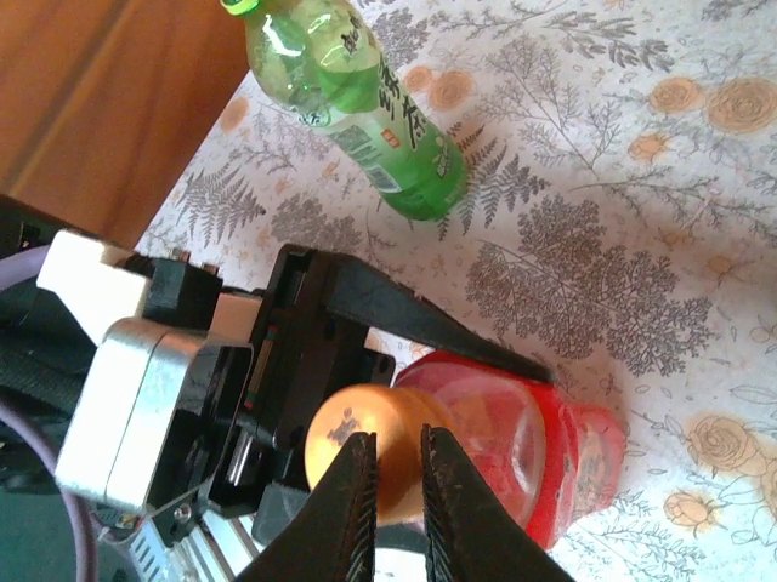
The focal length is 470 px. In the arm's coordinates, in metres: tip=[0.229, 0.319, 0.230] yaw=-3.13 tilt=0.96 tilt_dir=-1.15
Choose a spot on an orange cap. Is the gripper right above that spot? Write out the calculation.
Orange cap: pixel (334, 437)
Going straight down, the gripper lands at: (400, 453)
Offset right in the image ≈ -0.015 m
Offset up in the image ≈ 0.004 m
Image right, in the arm's axes = (cos(yaw), sin(yaw)) = (cos(-3.13), sin(-3.13)) = (-1.000, -0.012)
Image up, in the arm's axes = (-sin(yaw), cos(yaw)) = (0.012, -1.000)
Move = offset right × image right + offset up × image up = -0.015 × (-1.000, -0.012) + 0.004 × (0.012, -1.000) = (0.015, -0.004) m
Goal = tip + move = (0.229, 0.319) + (0.015, -0.004) = (0.244, 0.315) m
Distance to move = √(0.015² + (-0.004)²) = 0.016 m
Lined up (within 0.02 m)? 0.016 < 0.02, so yes
